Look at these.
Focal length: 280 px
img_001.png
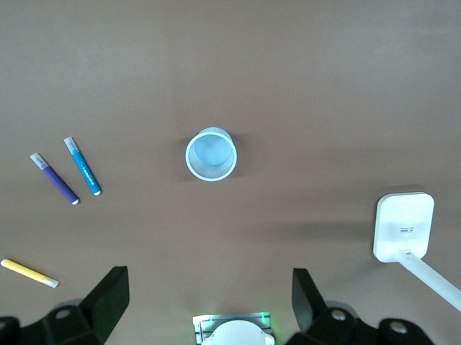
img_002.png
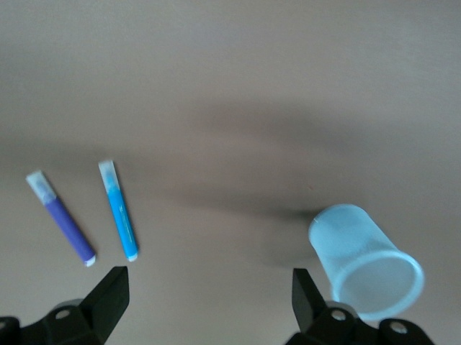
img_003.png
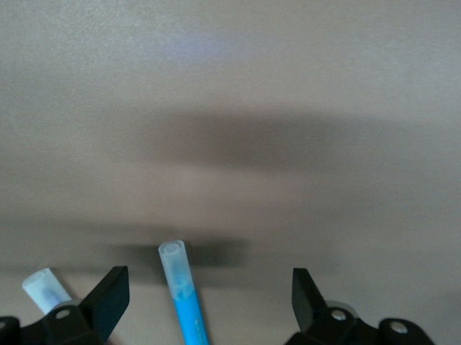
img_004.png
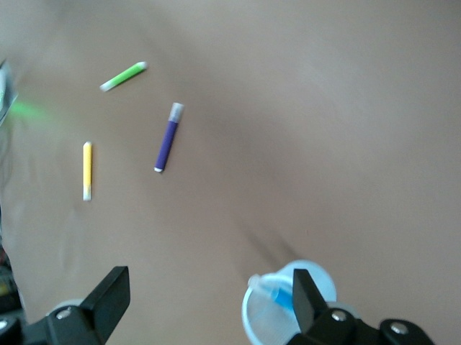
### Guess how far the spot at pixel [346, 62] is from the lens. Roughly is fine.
37 cm

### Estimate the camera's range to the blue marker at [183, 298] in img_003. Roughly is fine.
18 cm

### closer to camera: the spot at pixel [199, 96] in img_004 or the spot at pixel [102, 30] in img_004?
the spot at pixel [199, 96] in img_004

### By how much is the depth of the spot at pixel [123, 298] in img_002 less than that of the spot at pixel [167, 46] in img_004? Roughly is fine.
40 cm

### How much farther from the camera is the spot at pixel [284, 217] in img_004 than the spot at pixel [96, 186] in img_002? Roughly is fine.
7 cm

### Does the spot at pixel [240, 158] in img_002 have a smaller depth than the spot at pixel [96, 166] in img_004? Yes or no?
yes

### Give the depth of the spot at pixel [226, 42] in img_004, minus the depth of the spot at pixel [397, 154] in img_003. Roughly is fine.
31 cm

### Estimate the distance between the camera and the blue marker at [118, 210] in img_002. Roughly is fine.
33 cm

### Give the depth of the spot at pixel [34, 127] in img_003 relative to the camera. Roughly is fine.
14 cm

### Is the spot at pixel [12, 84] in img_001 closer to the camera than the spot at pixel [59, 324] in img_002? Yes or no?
no

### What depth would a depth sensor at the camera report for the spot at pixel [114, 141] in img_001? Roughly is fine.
58 cm

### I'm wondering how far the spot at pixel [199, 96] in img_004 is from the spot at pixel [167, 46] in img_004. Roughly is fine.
14 cm

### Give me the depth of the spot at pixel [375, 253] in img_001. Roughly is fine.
65 cm

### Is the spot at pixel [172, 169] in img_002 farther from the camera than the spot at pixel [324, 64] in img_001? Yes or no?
no

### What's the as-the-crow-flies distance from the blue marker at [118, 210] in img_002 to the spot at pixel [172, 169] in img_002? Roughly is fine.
8 cm

